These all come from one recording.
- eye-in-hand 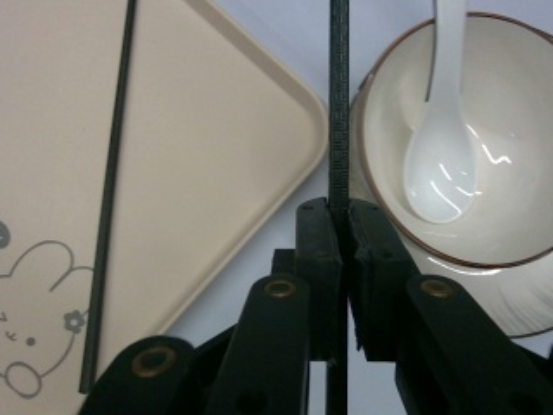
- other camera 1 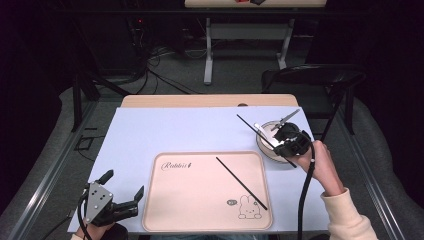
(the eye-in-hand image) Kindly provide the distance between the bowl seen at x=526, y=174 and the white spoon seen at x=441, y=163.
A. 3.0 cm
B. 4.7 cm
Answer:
B.
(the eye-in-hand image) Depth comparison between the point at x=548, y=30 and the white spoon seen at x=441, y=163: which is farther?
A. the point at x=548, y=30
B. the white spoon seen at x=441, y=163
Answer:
A.
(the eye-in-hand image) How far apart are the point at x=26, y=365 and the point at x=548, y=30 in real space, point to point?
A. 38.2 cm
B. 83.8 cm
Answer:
A.
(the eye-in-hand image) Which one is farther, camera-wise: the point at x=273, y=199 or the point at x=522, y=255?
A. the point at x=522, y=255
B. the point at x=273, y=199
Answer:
B.
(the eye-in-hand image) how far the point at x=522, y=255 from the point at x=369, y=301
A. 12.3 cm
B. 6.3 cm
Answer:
A.
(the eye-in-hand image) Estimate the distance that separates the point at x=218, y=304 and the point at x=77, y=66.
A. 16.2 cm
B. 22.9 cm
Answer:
A.
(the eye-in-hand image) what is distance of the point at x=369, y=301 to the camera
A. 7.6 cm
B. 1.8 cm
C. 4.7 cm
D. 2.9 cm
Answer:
A.
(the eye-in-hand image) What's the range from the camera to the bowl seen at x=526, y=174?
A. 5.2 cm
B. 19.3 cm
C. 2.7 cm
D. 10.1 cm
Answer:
B.
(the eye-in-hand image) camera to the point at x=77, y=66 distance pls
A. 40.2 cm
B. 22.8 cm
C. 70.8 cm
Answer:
B.
